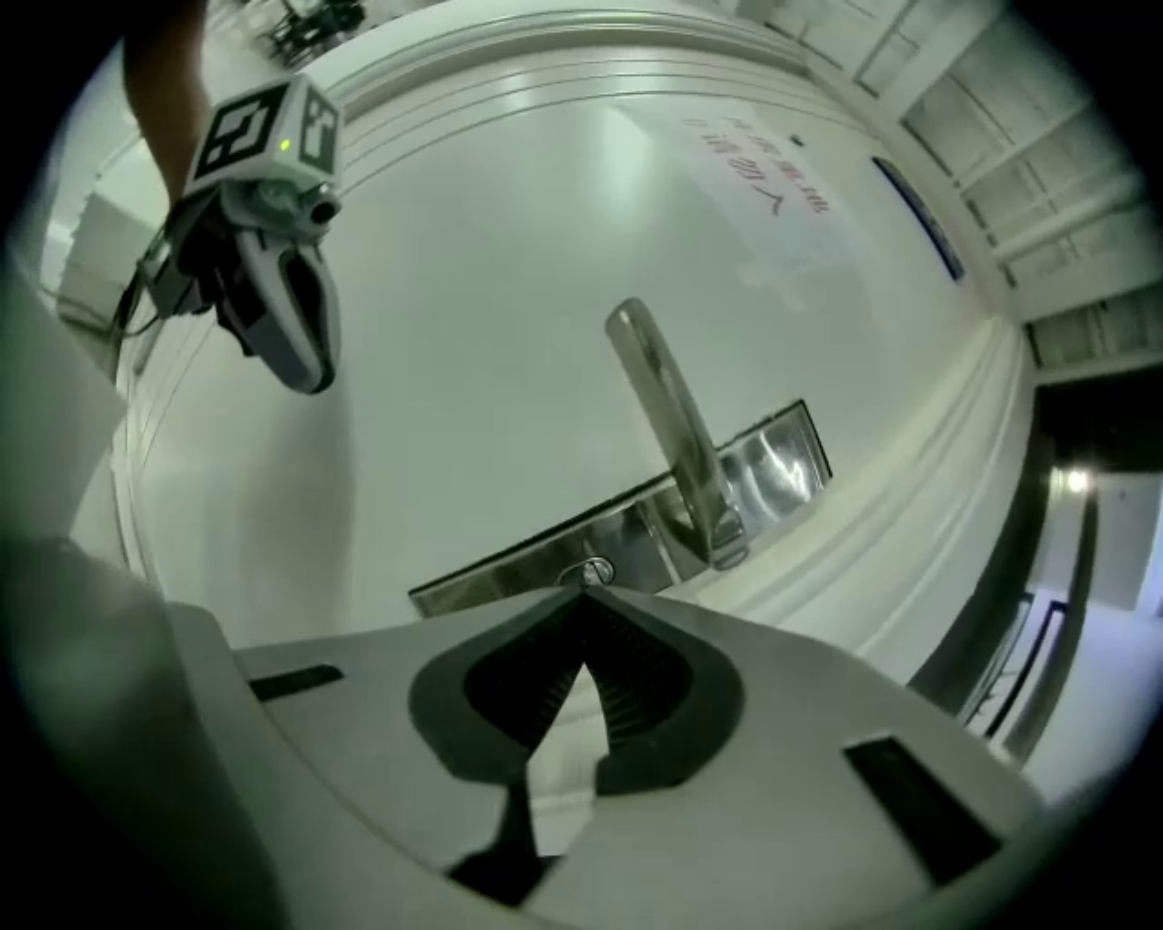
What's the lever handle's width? 0.022 m
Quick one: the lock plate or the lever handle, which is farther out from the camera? the lock plate
